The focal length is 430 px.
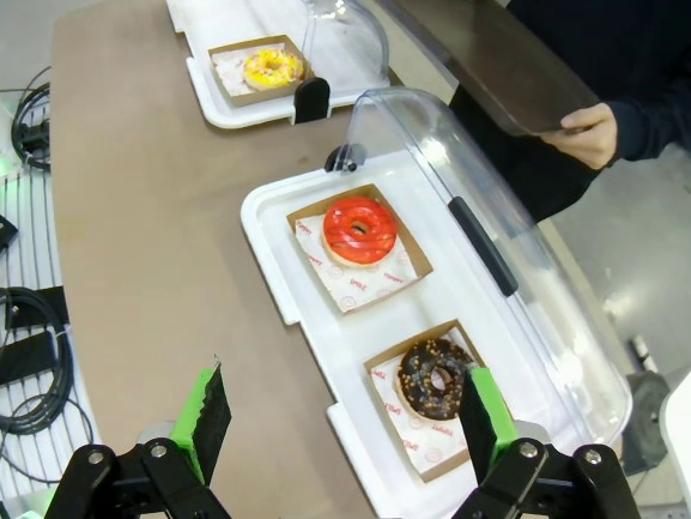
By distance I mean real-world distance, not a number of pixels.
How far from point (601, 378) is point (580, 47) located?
0.495 meters

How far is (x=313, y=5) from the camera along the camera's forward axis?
1.618 ft

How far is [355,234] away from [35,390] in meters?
0.519

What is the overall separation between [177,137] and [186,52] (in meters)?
0.212

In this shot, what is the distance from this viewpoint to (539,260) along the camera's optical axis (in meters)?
0.370

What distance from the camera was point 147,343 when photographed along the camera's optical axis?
44.6 centimetres

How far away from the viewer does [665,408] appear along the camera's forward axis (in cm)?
53.8

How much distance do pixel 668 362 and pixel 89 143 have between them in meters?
2.230

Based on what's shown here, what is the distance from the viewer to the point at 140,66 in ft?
2.097

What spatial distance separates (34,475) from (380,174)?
66.5 centimetres

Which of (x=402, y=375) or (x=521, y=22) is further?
(x=521, y=22)

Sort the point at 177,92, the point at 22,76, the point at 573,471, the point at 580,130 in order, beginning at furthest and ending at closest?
1. the point at 22,76
2. the point at 177,92
3. the point at 580,130
4. the point at 573,471

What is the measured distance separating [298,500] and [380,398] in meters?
0.139

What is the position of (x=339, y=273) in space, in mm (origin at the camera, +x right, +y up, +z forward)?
(-7, -17, 513)

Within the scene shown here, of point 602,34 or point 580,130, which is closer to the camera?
point 580,130

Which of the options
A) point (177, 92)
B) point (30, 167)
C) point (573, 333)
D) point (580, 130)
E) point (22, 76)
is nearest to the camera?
point (573, 333)

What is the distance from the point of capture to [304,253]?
1.691 feet

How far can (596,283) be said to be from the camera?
1.717m

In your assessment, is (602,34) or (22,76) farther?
(22,76)

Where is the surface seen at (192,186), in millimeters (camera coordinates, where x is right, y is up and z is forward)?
(-204, 97, 548)

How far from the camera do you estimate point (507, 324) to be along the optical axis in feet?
1.741

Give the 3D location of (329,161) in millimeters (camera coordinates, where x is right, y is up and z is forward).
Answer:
(-19, 125, 542)

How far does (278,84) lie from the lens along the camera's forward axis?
2.039 feet
